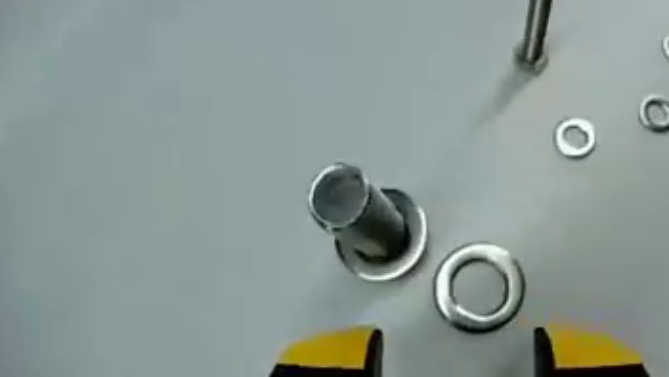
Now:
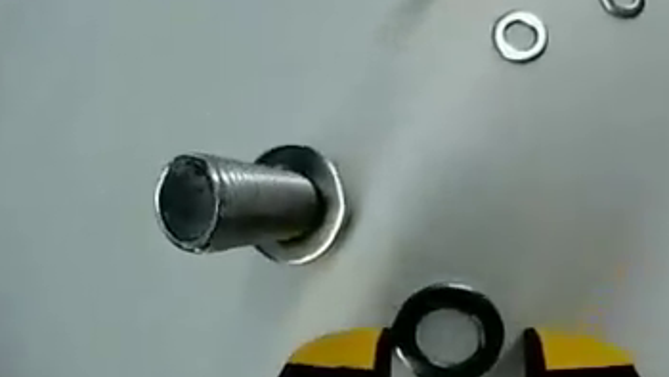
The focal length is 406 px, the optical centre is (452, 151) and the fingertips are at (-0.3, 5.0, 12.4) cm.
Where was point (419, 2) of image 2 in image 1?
[501, 100]
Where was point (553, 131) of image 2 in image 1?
[592, 213]
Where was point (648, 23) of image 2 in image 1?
out of view
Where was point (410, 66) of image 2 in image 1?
[488, 147]
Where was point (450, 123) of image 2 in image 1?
[514, 196]
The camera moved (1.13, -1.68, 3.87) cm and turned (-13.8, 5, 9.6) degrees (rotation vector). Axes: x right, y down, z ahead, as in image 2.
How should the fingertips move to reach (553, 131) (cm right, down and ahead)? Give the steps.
In image 1: (592, 213)
Lens distortion: too large to triangulate
Estimated depth: about 13.4 cm
Right of the camera = (x - centre x) * depth / focal length = (553 - 452) * 13.4 / 406 = 3.3 cm
Down from the camera = (y - centre y) * depth / focal length = (131 - 151) * 13.4 / 406 = -0.7 cm
From the fingertips = (right, down, depth) - fingertips = (3.3, -0.7, 13.4) - (-0.3, 5.0, 12.4) = (3.6, -5.7, 1.0) cm
Would the fingertips close on that exact spot? no
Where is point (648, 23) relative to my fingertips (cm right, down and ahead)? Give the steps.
In image 1: out of view, so can't triangulate
Estimated depth: about 13.9 cm
Right of the camera: about 7.6 cm
Down from the camera: about -5.0 cm
From the fingertips = (right, down, depth) - fingertips = (7.6, -5.0, 13.9) - (-0.3, 5.0, 12.4) = (7.9, -10.0, 1.5) cm
Would the fingertips close on that exact spot? no
